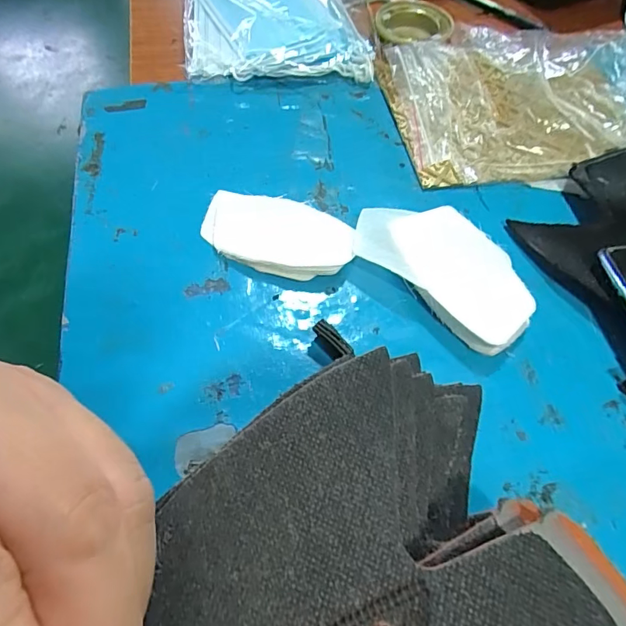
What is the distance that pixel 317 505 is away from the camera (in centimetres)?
13.6

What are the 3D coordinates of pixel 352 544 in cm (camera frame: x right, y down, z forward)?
(0.9, 6.0, 13.3)

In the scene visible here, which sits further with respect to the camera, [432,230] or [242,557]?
[432,230]

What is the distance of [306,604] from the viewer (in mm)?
127

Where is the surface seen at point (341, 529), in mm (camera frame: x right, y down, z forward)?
(6, 57, 134)

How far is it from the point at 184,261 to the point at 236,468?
18.7 centimetres

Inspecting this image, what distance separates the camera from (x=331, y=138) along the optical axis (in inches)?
14.44

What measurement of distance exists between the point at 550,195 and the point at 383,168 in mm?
122

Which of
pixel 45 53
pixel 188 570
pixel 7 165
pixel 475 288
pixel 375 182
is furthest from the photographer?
pixel 45 53

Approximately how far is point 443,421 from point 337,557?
6.6cm

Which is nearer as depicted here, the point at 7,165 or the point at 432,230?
the point at 432,230

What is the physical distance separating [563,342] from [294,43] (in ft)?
1.010

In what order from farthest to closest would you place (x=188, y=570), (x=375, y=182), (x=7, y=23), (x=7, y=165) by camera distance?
(x=7, y=23) > (x=7, y=165) > (x=375, y=182) > (x=188, y=570)

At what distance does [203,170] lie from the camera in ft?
1.080

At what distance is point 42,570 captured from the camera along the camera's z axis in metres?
0.079

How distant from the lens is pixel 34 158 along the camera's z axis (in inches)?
54.36

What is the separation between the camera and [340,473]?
0.457 feet

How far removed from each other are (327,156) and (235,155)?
7.2 centimetres

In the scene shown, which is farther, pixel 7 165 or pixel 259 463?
pixel 7 165

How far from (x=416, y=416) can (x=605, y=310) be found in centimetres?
19.0

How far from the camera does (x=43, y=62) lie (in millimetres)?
1578

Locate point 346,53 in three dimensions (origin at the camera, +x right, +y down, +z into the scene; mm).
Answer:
(29, -228, 384)

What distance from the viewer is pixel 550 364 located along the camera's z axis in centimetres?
29.3
